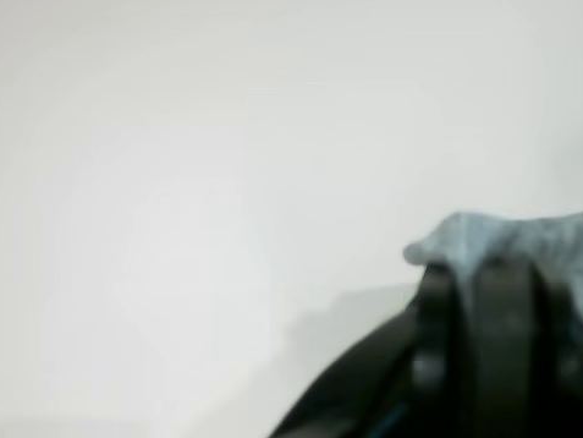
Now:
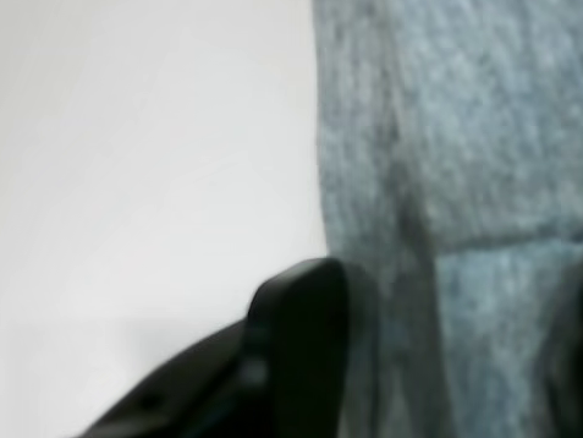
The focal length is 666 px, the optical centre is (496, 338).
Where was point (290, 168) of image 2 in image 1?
out of view
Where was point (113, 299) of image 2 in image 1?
out of view
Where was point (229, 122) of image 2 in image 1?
out of view
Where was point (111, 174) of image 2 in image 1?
out of view
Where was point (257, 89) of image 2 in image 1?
out of view
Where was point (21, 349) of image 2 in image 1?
out of view
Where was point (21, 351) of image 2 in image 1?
out of view
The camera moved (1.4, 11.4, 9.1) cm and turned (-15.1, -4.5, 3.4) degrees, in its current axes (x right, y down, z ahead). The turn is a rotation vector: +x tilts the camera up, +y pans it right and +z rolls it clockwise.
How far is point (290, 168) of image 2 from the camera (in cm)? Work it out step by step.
Same point in image 1: out of view, so can't triangulate
Depth by eye ≈ 11.3 cm
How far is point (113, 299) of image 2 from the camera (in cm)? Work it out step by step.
Same point in image 1: out of view, so can't triangulate
Depth by eye ≈ 11.8 cm
